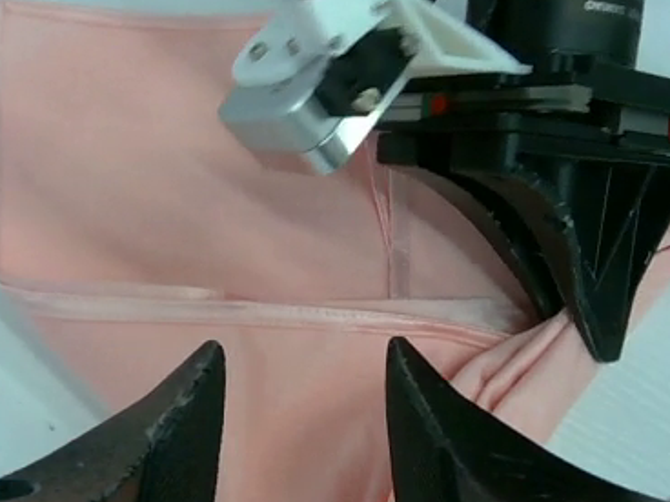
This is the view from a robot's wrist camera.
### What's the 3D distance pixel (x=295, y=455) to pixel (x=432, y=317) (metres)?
0.080 m

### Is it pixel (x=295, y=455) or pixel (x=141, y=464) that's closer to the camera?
pixel (x=141, y=464)

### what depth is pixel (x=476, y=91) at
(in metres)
0.218 m

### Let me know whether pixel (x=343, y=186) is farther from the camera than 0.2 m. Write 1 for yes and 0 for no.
1

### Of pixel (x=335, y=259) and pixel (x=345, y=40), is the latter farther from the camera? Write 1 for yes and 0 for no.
0

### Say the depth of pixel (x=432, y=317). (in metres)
0.295 m

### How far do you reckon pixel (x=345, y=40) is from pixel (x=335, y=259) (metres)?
0.141 m

